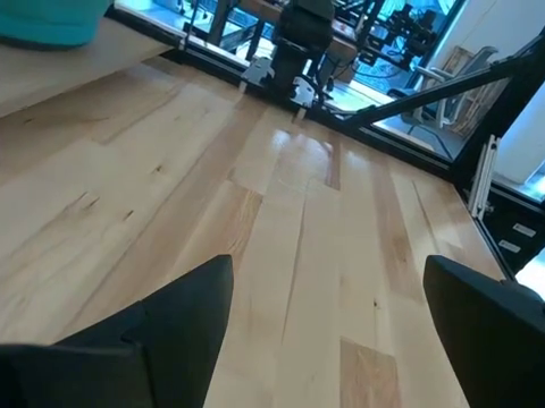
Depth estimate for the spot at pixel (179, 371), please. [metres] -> 0.070 m
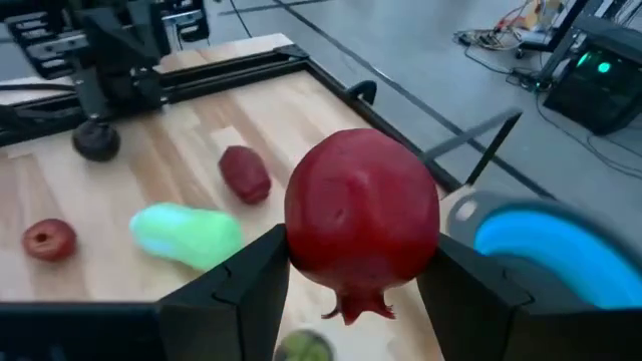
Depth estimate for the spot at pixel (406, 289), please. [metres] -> 0.359 m
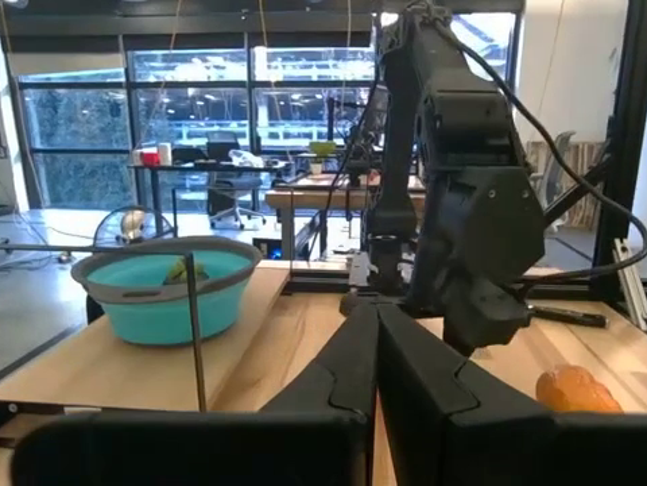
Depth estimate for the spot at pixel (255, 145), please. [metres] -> 4.517 m
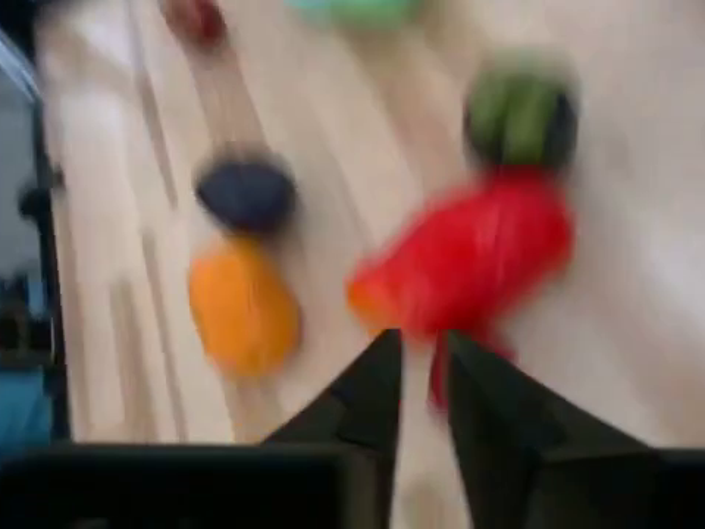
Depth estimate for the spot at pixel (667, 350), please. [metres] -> 0.208 m
